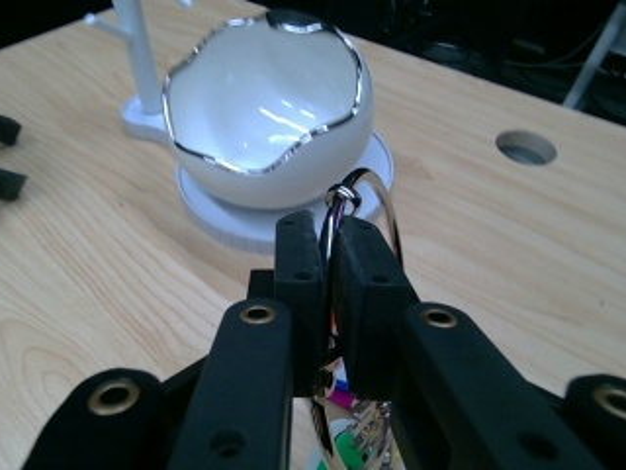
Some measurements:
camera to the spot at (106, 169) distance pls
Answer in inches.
13.6 inches
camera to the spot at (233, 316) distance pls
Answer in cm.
7.0 centimetres
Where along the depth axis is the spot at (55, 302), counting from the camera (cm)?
26.0 centimetres
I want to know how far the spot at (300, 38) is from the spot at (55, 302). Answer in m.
0.230 metres
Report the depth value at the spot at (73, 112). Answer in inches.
15.8 inches
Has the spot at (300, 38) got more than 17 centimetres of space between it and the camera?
yes
